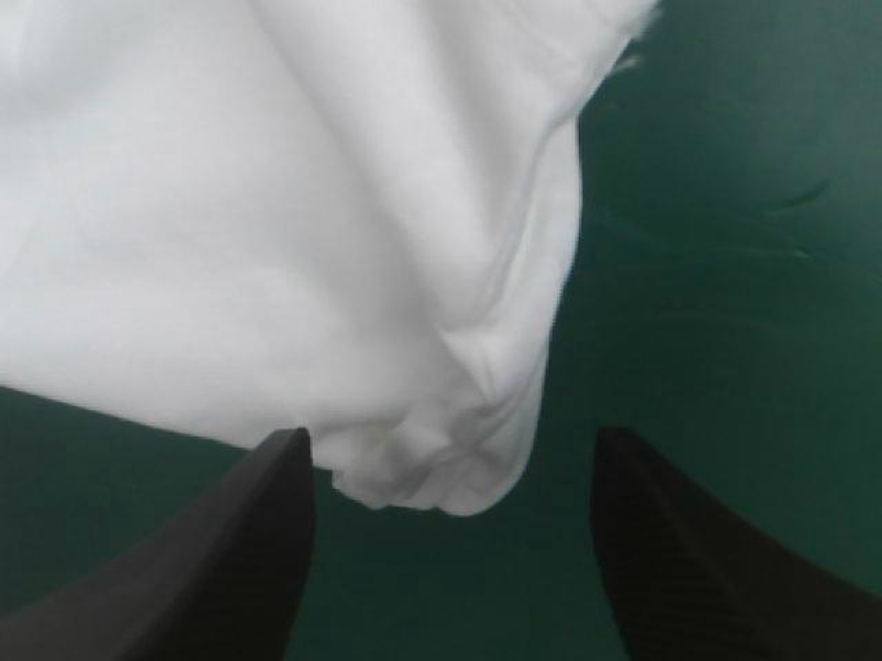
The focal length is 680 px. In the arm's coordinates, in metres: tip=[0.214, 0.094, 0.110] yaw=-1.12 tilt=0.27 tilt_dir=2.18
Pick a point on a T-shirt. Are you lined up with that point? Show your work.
T-shirt: pixel (285, 212)
Where the gripper would land: (450, 469)
Offset right in the image ≈ -0.045 m
Offset up in the image ≈ 0.036 m
Image right, in the arm's axes = (cos(yaw), sin(yaw)) = (cos(-1.12), sin(-1.12)) = (0.436, -0.900)
Image up, in the arm's axes = (-sin(yaw), cos(yaw)) = (0.900, 0.436)
Move = offset right × image right + offset up × image up = -0.045 × (0.436, -0.900) + 0.036 × (0.900, 0.436) = (0.013, 0.056) m
New position = tip + move = (0.214, 0.094) + (0.013, 0.056) = (0.227, 0.150) m
Length of the move = √(0.013² + 0.056²) = 0.057 m
Lined up (within 0.02 m)? 0.057 ≥ 0.02, so no
